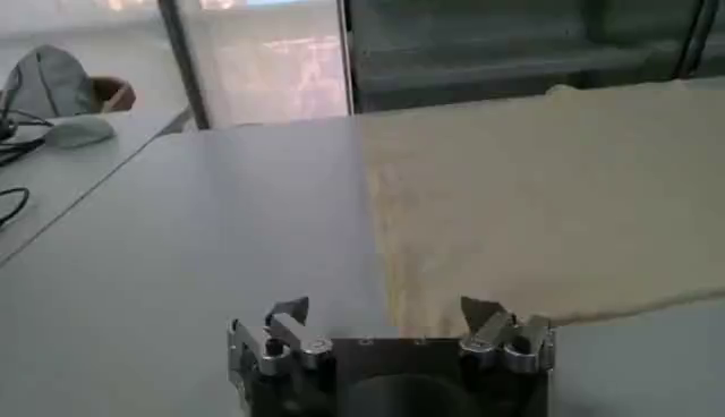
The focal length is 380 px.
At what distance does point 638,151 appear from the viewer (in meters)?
0.417

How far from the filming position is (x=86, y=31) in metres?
1.502

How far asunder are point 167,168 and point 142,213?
119 mm

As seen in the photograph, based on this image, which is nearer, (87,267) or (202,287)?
(202,287)

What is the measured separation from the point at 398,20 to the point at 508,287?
52.18 inches

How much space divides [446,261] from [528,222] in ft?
0.291

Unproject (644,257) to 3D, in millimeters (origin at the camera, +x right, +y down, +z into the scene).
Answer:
(202, 32, 267)

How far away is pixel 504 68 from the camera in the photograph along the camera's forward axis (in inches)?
43.33

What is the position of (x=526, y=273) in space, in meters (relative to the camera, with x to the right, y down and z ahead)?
(0.115, 0.043, 0.264)

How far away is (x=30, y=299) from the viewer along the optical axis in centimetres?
28.8

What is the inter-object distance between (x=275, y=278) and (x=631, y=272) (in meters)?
0.254

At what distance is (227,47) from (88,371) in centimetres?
159.0

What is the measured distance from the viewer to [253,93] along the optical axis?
5.381ft

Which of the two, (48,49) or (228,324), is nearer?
(228,324)

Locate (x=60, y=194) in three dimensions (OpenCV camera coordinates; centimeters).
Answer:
(-36.8, -2.3, 45.0)

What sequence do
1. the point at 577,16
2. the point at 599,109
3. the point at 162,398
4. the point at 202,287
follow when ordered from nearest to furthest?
1. the point at 162,398
2. the point at 202,287
3. the point at 599,109
4. the point at 577,16

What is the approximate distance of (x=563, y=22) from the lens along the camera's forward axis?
138.7cm

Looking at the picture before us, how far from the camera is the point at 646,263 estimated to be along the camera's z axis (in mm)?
262

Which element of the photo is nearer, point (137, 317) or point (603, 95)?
point (137, 317)

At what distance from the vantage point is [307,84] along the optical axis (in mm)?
1611

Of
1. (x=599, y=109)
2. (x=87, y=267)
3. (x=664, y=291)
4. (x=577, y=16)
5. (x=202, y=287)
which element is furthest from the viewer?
(x=577, y=16)

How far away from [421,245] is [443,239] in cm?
1.9

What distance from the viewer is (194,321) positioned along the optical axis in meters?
0.253
